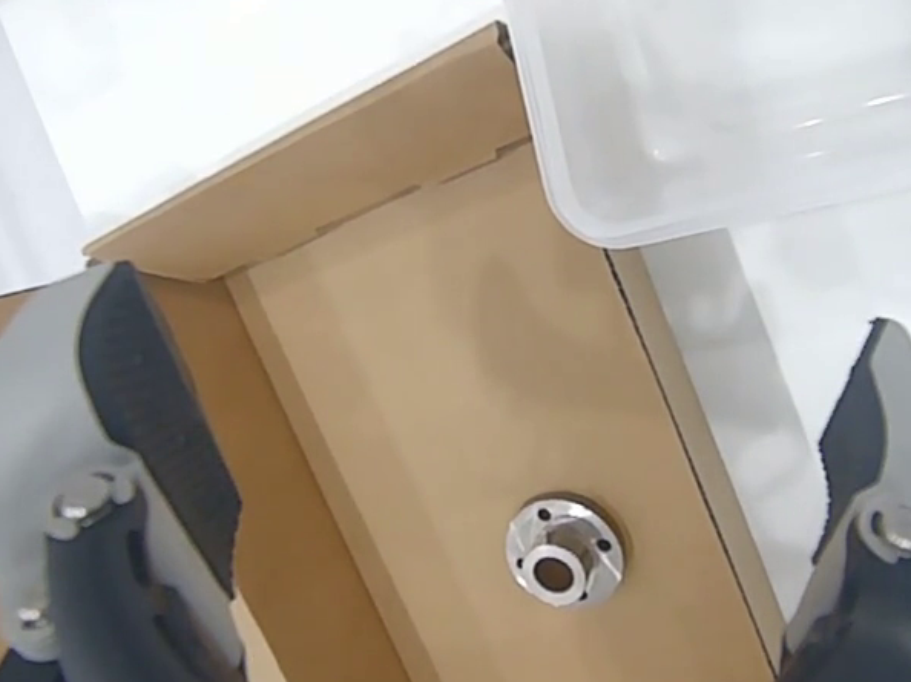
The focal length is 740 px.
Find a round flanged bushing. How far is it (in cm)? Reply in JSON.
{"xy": [568, 557], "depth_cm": 31.1}
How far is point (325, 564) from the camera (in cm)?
36.5
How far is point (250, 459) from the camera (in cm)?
35.0
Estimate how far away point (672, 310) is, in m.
0.298
